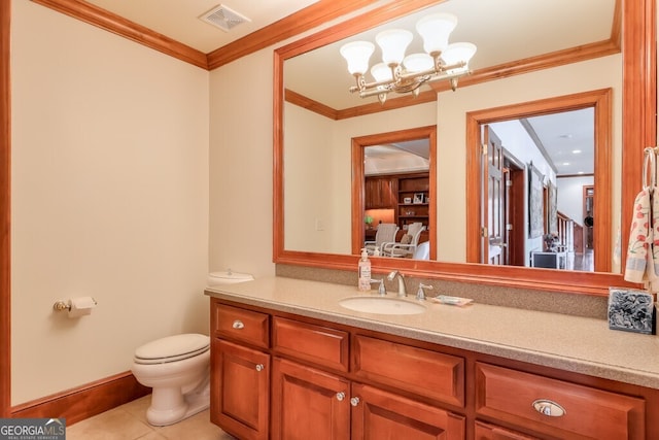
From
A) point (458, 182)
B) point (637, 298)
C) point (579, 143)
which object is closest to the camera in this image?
point (637, 298)

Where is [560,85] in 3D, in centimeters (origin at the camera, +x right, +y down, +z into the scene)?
(96, -56, 148)

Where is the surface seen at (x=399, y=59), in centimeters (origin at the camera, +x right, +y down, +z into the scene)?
(37, -85, 189)

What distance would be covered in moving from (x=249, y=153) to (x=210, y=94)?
71 centimetres

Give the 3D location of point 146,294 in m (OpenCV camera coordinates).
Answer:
(-1.28, 0.52, 2.51)

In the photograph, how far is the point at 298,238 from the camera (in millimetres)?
2346

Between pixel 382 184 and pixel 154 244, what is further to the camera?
pixel 154 244

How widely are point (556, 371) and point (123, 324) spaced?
96.4 inches

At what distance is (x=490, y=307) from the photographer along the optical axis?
1.55 metres

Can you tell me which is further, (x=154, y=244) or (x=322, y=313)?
(x=154, y=244)

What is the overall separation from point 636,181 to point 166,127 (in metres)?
2.71

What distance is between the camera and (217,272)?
2.76 m

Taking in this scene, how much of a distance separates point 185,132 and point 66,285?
1312 mm

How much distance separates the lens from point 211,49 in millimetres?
2756

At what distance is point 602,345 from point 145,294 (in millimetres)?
2554

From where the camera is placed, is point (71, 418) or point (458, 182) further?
point (71, 418)

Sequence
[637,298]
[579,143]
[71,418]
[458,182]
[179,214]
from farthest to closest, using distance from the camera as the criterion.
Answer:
[179,214]
[71,418]
[458,182]
[579,143]
[637,298]

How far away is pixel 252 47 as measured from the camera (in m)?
2.56

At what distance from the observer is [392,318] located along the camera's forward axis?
4.48 feet

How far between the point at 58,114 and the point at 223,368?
1.74 metres

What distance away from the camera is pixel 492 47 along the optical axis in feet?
5.44

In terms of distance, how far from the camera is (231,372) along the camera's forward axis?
1.86 metres

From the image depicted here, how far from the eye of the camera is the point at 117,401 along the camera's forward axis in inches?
92.0
